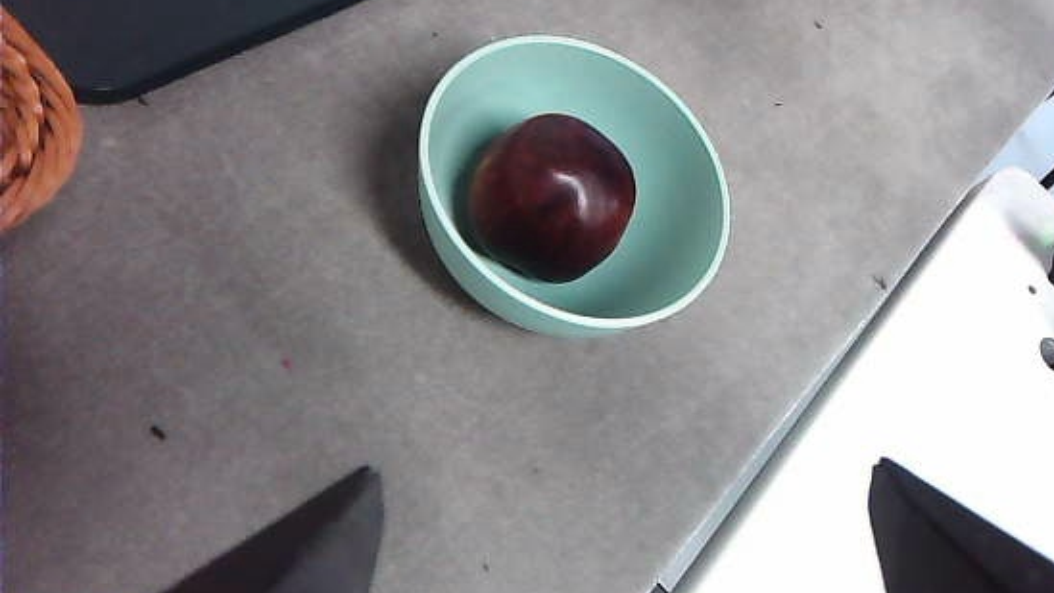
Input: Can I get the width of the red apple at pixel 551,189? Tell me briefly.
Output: Around 58 mm across.
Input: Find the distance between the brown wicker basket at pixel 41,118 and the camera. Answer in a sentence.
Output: Its depth is about 236 mm.
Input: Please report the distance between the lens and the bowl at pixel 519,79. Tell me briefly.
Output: About 350 mm from the camera.
